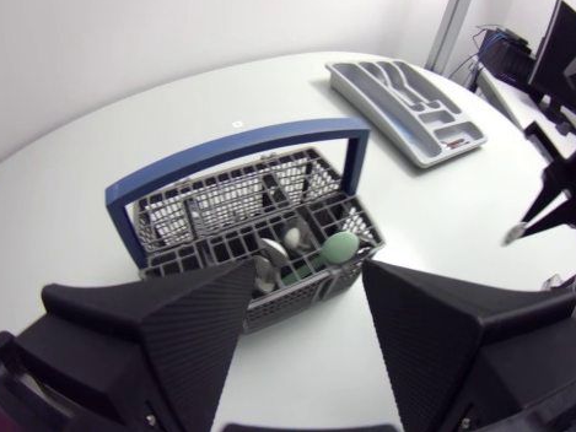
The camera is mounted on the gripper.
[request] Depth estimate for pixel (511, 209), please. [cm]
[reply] Roughly 45 cm.
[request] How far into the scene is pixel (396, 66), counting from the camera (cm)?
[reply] The camera is 65 cm from pixel (396, 66).
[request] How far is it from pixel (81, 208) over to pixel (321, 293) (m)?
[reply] Just about 0.41 m.
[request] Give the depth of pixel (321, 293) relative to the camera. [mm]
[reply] 309 mm, roughly.
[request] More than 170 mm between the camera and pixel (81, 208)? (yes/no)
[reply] yes
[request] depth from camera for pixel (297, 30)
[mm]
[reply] It's about 699 mm away.
